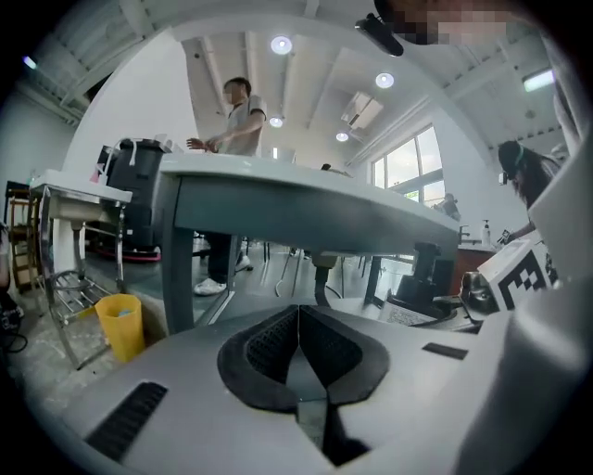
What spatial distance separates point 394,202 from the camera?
21.9cm

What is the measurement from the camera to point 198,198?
6.87 inches

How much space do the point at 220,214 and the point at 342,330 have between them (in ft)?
0.633

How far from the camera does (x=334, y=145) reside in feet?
18.266

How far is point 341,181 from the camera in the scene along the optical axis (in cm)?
19.9

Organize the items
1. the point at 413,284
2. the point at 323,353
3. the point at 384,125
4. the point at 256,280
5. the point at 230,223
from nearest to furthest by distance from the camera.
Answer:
1. the point at 323,353
2. the point at 413,284
3. the point at 230,223
4. the point at 256,280
5. the point at 384,125

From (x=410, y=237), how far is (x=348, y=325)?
27.0cm

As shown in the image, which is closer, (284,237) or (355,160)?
(284,237)

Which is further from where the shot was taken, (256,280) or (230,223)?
(256,280)

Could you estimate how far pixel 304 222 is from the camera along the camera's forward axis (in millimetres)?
201

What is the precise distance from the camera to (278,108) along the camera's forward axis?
177.54 inches

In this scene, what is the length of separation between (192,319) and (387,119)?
247.79 inches

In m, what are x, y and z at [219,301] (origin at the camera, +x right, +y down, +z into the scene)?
(-0.265, 0.218, 0.417)

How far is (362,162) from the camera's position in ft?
18.174

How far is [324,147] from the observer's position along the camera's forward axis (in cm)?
563.0

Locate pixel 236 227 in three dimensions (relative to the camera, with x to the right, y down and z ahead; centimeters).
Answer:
(-8.4, -1.3, 18.6)

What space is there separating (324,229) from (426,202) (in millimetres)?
4756

